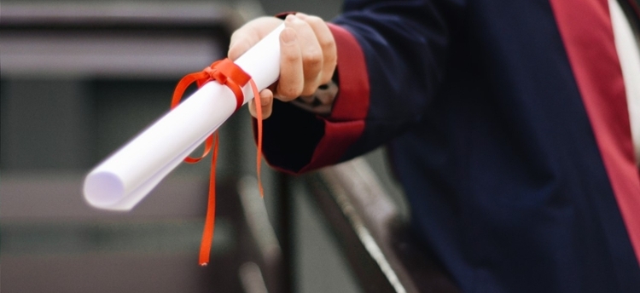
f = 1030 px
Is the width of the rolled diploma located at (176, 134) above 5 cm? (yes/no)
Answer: No.
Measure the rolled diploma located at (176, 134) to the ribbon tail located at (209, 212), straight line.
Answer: 10.3 cm.
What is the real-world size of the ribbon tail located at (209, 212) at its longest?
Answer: 11.8 cm.
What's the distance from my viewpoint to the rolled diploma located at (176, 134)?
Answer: 84.1 cm.
